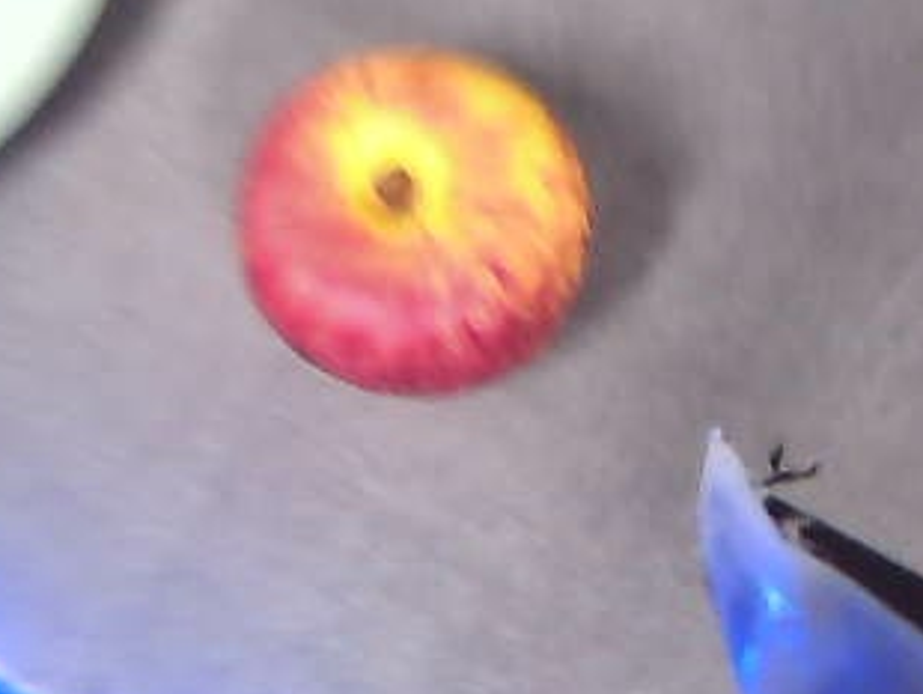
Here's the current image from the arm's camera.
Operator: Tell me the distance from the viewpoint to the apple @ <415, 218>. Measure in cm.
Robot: 26.9 cm
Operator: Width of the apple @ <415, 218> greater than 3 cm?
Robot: yes
